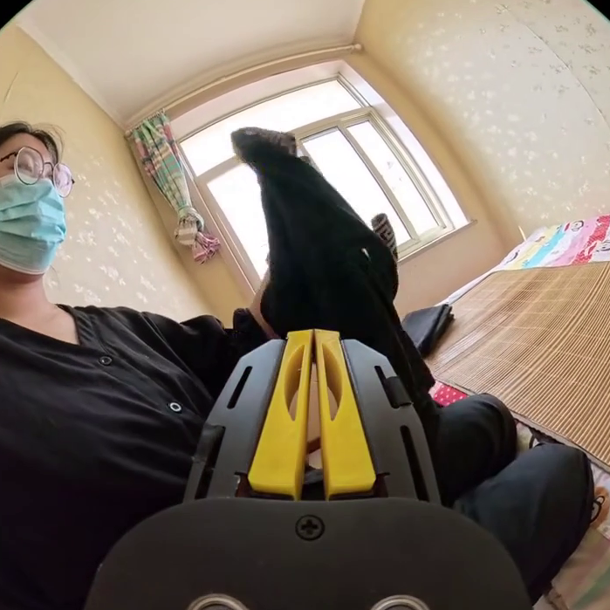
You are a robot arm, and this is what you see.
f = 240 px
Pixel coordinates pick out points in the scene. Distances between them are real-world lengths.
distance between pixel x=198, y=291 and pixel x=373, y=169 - 1.9m.
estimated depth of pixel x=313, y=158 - 2.1m.
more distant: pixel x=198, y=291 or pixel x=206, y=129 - Pixel x=206, y=129.
